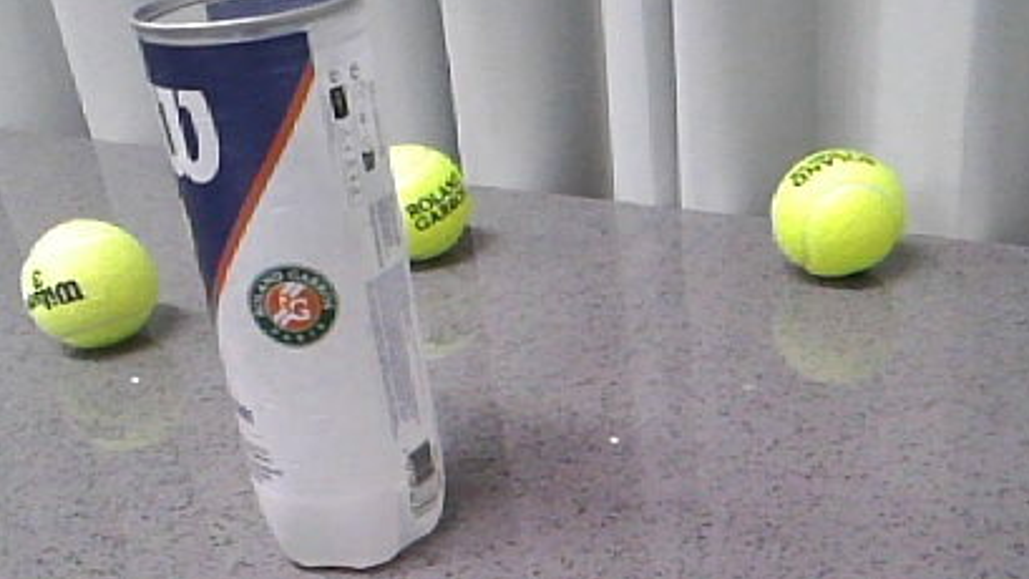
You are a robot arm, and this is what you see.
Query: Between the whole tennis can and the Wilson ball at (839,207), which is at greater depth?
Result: The Wilson ball.
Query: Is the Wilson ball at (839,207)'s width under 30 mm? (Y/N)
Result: N.
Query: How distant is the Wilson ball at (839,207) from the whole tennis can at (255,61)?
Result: 358 mm.
